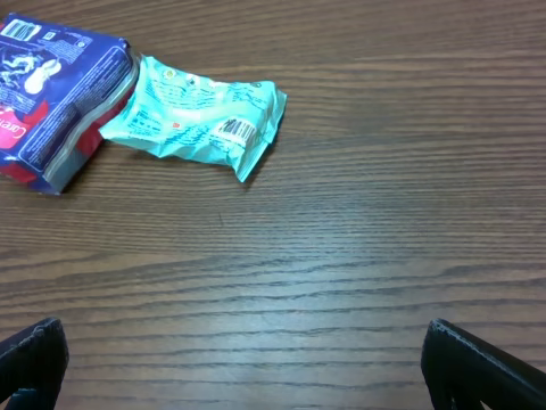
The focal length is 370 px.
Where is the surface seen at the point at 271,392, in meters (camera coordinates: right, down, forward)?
(-0.001, 0.107, 0.211)

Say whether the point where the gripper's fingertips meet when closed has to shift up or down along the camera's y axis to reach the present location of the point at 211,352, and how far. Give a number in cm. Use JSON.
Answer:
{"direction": "down", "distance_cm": 5.5}

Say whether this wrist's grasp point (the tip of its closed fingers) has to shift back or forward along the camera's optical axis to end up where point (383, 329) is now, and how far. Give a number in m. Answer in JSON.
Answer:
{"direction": "forward", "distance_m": 0.124}

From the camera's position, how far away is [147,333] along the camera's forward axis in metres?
0.229

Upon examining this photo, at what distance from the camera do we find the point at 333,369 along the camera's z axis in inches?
8.36

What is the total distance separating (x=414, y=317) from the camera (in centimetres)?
22.0

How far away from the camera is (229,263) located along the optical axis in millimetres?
242

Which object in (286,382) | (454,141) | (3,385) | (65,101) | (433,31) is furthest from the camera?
(433,31)

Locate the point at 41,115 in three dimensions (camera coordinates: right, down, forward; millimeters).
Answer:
(-156, -60, 234)

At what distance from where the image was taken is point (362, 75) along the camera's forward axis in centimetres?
29.1

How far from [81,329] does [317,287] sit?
0.157m

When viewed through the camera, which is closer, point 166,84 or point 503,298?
point 503,298

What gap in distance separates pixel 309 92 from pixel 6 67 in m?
0.228

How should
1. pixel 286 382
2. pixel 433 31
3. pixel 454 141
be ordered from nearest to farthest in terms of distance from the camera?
1. pixel 286 382
2. pixel 454 141
3. pixel 433 31

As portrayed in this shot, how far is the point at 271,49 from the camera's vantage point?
1.023 ft

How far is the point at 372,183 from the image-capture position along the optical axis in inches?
10.02

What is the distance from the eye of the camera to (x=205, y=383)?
0.215 m

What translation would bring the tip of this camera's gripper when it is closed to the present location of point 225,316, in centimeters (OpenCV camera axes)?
(-2.2, 3.5, 13.5)

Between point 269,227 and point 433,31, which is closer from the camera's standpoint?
point 269,227

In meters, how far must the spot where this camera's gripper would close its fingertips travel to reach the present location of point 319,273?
0.145

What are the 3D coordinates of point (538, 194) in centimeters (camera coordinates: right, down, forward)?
(16.4, -0.7, 24.1)

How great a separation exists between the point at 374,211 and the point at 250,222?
82 mm

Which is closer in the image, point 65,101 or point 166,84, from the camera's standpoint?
point 65,101

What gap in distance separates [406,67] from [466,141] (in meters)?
0.075

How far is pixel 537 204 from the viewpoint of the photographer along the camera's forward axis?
0.784 feet

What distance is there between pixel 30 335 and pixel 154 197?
0.196m

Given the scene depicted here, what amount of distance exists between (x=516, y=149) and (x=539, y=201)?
37 mm
